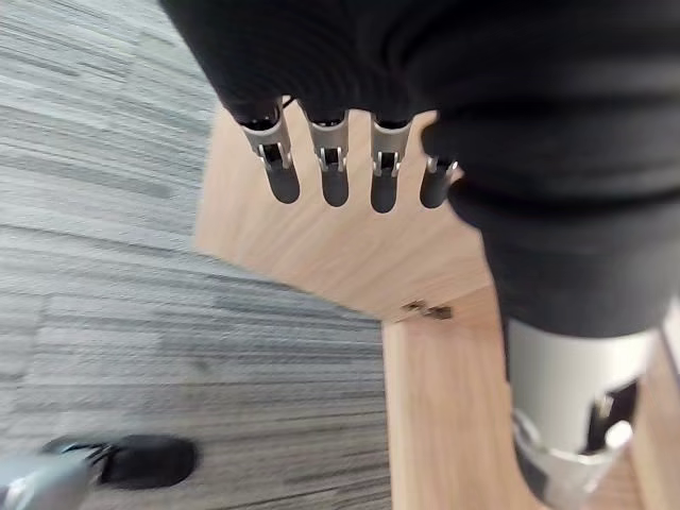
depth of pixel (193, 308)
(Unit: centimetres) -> Roughly 53.3 centimeters.
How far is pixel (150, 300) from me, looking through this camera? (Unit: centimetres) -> Roughly 50.8 centimeters.
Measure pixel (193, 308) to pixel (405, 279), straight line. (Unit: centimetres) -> Roughly 33.7 centimeters.
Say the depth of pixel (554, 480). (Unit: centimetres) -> Roughly 8.1 centimeters.
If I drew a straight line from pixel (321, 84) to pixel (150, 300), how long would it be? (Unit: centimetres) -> Roughly 52.9 centimeters.
